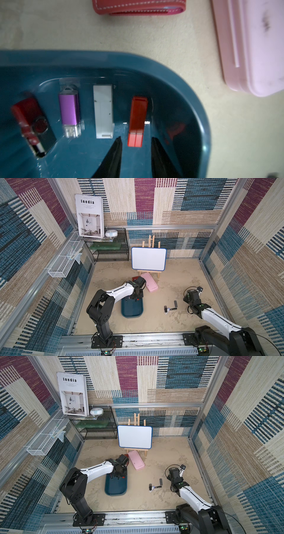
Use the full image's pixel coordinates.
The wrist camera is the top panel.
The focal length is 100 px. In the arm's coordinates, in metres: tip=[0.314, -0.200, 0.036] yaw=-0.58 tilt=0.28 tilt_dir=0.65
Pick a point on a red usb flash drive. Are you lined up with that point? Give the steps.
Red usb flash drive: at (138, 114)
Spot straight below the gripper: (137, 135)
Gap right in the image: about 0.001 m
Gap up in the image: about 0.022 m
Image right, in the arm's axes = (cos(yaw), sin(yaw)) = (cos(-0.58), sin(-0.58)) = (0.836, -0.548)
Image up, in the arm's axes = (-sin(yaw), cos(yaw)) = (0.548, 0.836)
Move = gap right * image right + gap up * image up = 0.001 * (0.836, -0.548) + 0.022 * (0.548, 0.836) = (0.013, 0.018) m
New position = tip + move = (0.314, -0.200) + (0.013, 0.018) = (0.327, -0.182) m
Distance to move = sqrt(0.013^2 + 0.018^2) = 0.022 m
Lined up (within 0.02 m)? 0.022 >= 0.02, so no
